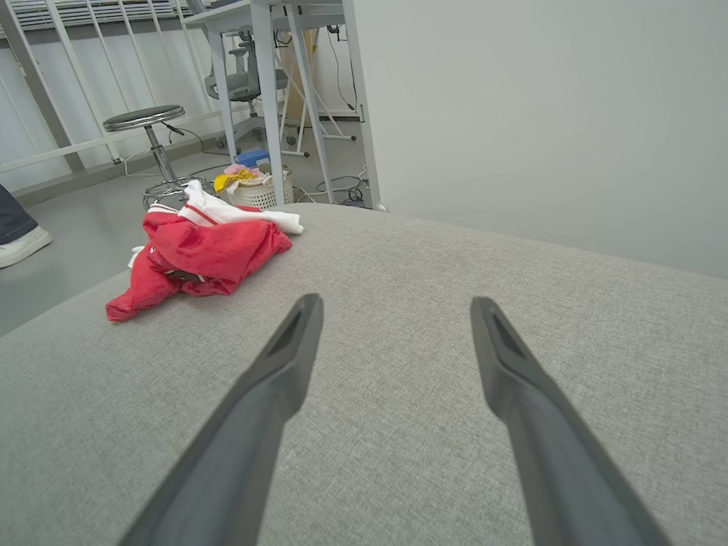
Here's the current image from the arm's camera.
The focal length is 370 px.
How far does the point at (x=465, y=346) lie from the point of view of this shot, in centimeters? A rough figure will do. 25
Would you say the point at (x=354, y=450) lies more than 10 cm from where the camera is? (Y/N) Y.
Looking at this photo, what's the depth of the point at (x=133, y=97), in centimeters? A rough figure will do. 264
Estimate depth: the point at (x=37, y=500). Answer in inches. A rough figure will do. 9
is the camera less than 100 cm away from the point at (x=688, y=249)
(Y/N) Y.
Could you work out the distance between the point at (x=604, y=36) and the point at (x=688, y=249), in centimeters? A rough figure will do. 31
